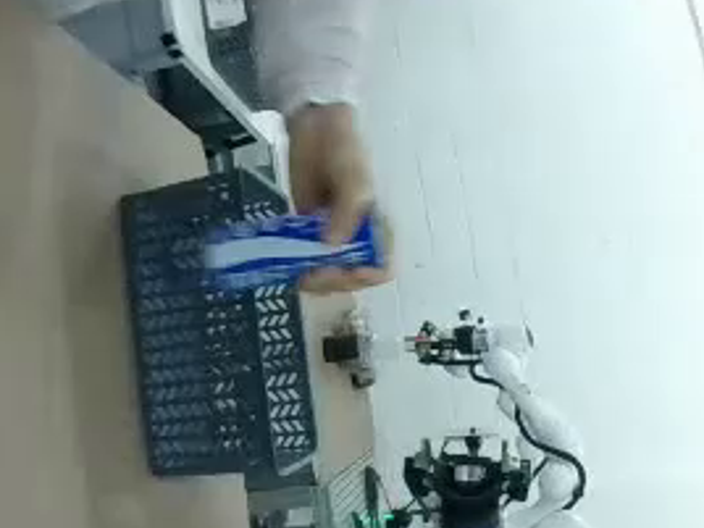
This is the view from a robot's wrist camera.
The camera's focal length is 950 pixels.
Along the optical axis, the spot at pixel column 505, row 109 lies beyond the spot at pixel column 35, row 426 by 4.23 meters.
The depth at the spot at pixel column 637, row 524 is 4.46 meters.
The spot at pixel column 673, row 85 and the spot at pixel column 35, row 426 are 4.58 meters apart.
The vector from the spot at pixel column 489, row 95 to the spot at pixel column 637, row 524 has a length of 2.31 meters.
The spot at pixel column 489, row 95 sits 4.92 meters from the camera.
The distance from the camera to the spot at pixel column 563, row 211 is 4.75 meters.
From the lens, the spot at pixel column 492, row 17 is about 4.97 meters away.
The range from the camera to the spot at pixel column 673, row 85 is 4.69 meters.
